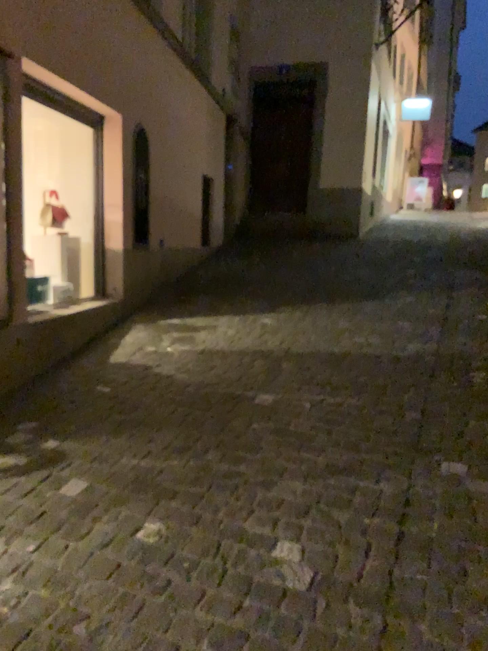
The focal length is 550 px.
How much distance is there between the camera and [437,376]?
3.31 m

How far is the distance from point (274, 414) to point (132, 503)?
98 centimetres

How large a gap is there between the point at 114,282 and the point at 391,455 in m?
3.00

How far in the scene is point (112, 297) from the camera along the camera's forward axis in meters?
4.64

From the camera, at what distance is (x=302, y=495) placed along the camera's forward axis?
2133mm

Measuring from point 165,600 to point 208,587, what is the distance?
5.3 inches

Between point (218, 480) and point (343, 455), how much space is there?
59 cm

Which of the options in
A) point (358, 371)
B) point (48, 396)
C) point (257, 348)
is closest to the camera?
point (48, 396)

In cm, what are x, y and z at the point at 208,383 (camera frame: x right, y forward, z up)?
(-20, 320, -38)

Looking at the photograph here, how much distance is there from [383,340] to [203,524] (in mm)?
2399

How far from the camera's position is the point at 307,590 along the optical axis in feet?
5.49

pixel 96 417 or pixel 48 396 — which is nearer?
pixel 96 417

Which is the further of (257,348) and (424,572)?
(257,348)

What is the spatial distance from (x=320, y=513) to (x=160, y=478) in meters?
0.66

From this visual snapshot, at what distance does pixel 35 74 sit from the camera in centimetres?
331

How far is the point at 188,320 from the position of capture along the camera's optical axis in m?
4.47

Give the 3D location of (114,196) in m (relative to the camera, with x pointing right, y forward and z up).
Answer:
(-1.08, 4.62, 1.03)

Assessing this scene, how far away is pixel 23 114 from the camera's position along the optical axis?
4.23 metres

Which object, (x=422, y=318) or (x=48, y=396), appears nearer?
(x=48, y=396)

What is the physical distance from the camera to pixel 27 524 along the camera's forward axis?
1.94 metres

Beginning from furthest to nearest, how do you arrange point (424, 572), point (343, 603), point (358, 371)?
point (358, 371) > point (424, 572) > point (343, 603)

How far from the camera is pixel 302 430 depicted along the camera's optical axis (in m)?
2.66

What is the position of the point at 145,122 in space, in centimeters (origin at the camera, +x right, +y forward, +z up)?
(-87, 486, 174)
